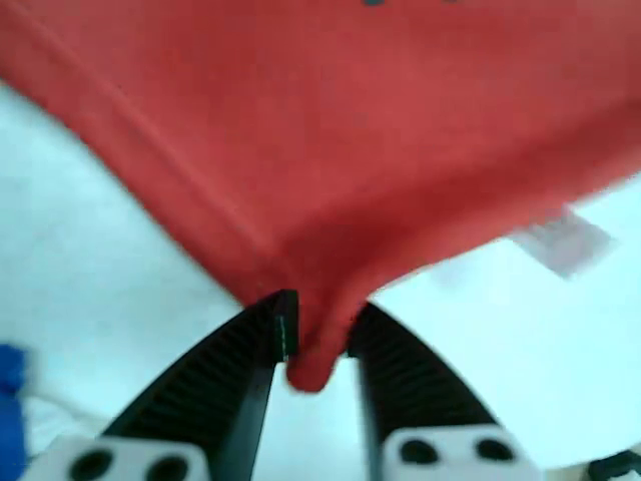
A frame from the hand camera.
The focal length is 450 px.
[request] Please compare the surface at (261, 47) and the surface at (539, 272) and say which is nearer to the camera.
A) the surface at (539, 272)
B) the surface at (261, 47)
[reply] B) the surface at (261, 47)
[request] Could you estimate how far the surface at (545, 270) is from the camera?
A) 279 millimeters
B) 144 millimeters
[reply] B) 144 millimeters
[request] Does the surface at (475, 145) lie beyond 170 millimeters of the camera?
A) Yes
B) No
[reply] B) No
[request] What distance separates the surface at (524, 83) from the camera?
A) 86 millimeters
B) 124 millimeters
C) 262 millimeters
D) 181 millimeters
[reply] B) 124 millimeters
